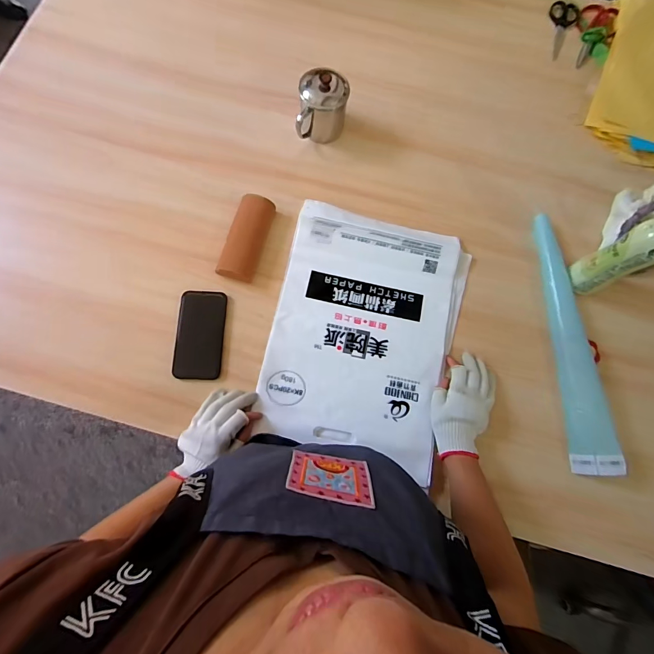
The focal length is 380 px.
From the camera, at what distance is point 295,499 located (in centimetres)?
32.3

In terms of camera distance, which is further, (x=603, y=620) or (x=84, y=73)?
(x=603, y=620)

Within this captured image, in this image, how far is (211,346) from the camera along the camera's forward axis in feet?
2.06

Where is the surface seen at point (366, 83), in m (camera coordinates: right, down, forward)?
(0.083, -0.513, 0.795)

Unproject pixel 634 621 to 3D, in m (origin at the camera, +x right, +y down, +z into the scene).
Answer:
(0.960, 0.920, 1.178)

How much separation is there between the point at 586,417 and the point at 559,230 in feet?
1.10

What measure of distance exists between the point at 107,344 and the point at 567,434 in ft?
2.59

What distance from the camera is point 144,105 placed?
0.76 metres

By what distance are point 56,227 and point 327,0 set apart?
700 millimetres

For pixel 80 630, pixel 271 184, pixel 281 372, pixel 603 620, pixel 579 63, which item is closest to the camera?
pixel 80 630

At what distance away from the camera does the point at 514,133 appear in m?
0.76

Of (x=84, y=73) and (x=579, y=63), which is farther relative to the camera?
(x=579, y=63)

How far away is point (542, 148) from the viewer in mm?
770

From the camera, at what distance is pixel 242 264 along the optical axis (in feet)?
2.13

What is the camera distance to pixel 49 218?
68.9cm

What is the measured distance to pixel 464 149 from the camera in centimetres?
76.7

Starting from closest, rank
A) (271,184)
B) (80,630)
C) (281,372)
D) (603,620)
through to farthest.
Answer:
(80,630) → (281,372) → (271,184) → (603,620)

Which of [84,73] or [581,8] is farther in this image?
[581,8]

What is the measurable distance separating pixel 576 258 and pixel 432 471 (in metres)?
0.45

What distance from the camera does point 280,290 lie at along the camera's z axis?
2.197ft

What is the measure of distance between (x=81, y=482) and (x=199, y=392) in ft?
3.36

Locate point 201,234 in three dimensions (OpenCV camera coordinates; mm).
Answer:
(-228, -170, 689)

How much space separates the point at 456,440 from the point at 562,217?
1.547 ft
